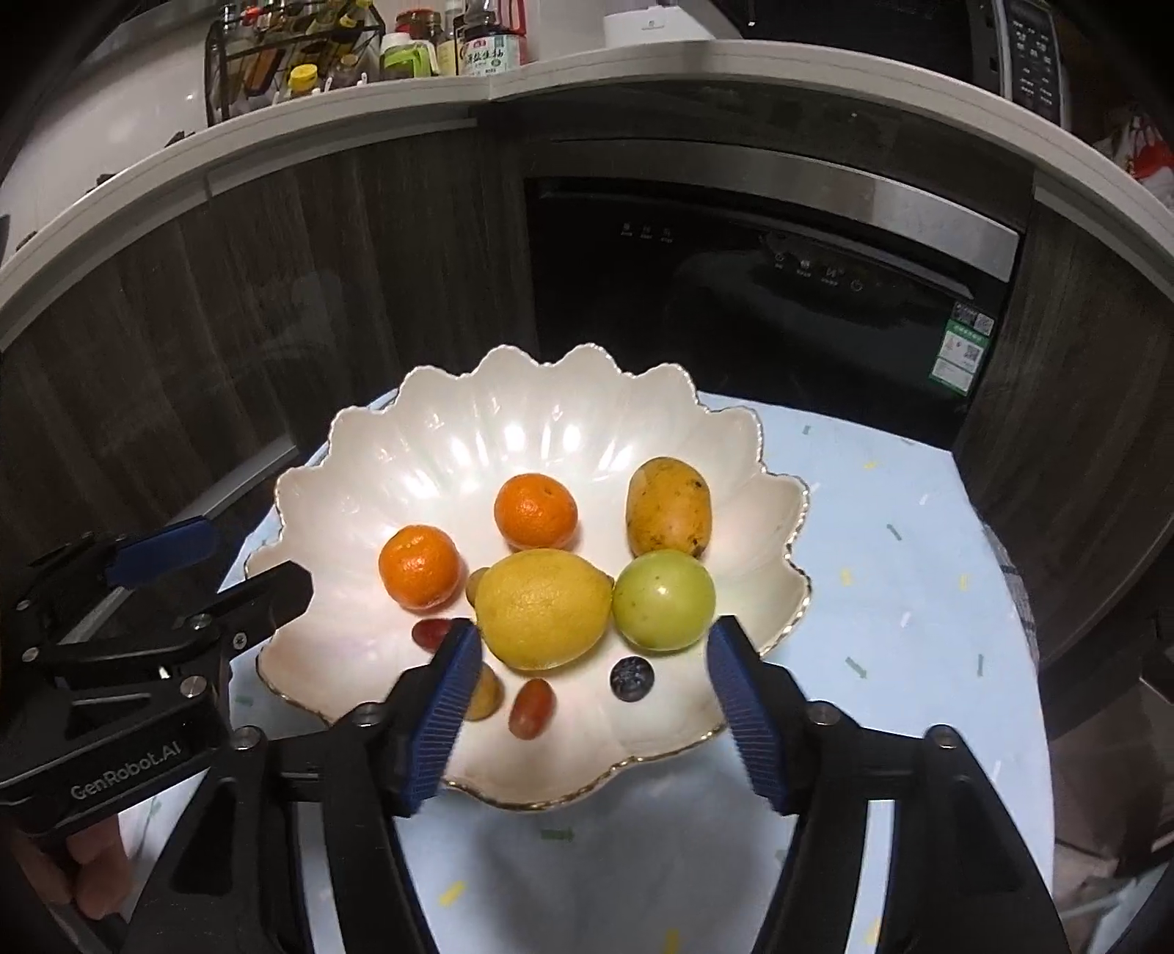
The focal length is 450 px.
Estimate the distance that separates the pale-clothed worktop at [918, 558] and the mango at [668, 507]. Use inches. They're about 7.2 in apart.
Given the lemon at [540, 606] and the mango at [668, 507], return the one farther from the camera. the mango
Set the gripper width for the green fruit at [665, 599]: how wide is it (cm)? About 4.7 cm across.
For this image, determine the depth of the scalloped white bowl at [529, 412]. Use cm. Estimated at 30.4 cm.
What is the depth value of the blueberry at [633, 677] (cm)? I'd estimate 19.0 cm.
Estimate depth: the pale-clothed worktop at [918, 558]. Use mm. The camera is 245 mm from the pale-clothed worktop at [918, 558].
